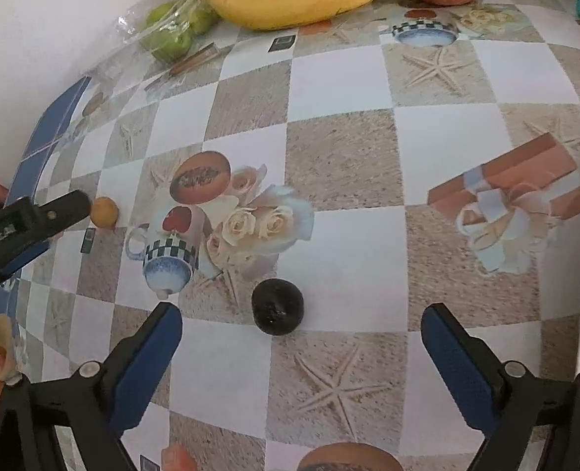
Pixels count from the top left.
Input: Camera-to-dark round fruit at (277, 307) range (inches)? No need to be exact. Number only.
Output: 5
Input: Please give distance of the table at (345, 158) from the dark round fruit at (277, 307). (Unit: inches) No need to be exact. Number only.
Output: 3
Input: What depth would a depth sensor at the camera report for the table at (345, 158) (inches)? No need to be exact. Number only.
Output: 6
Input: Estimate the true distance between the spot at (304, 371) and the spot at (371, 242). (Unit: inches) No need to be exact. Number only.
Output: 3
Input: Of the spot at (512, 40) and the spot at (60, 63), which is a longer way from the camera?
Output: spot at (60, 63)
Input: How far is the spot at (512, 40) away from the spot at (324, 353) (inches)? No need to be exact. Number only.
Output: 10
